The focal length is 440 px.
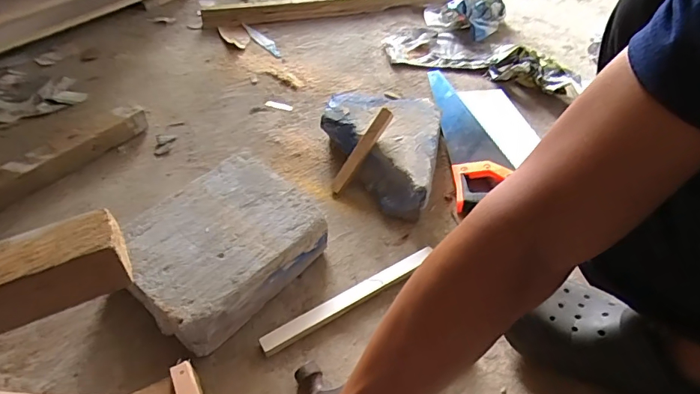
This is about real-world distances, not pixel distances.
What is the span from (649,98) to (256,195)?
0.499 metres

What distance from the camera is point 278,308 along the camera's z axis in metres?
0.590

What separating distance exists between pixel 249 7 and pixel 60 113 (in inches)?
20.40

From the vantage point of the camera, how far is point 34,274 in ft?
0.897

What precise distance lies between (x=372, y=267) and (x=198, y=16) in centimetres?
86.9

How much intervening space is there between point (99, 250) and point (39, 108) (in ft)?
2.410

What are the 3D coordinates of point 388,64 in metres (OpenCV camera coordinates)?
(0.092, -0.315, 1.058)

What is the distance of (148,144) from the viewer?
809 mm

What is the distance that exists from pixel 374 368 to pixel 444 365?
0.167ft

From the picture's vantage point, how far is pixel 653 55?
0.766 feet

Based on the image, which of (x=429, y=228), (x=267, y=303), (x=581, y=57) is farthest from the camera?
(x=581, y=57)

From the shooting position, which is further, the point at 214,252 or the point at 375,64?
the point at 375,64

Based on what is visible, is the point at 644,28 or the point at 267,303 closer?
the point at 644,28

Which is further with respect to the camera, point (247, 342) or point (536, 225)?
point (247, 342)

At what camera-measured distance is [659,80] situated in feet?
0.757

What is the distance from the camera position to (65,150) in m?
0.718

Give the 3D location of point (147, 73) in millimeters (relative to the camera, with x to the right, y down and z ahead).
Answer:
(-447, -273, 981)

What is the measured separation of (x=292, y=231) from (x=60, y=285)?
32.3 cm

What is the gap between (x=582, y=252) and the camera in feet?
0.879

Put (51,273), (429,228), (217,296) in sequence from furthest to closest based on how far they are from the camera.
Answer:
(429,228) → (217,296) → (51,273)

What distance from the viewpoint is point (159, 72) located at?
96.9 centimetres

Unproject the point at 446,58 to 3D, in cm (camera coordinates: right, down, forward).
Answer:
(23.5, -33.9, 108.2)

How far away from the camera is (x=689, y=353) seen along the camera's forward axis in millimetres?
447
